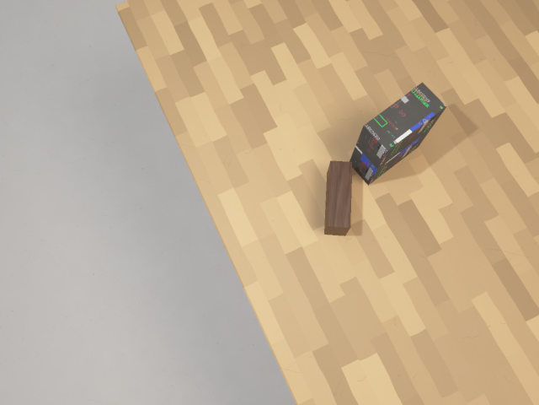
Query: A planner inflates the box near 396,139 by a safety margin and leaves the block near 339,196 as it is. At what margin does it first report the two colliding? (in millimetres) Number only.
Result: 11
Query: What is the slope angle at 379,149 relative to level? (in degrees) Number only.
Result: 89
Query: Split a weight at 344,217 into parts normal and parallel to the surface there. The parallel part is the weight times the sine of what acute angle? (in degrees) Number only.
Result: 0
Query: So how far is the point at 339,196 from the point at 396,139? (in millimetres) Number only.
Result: 100
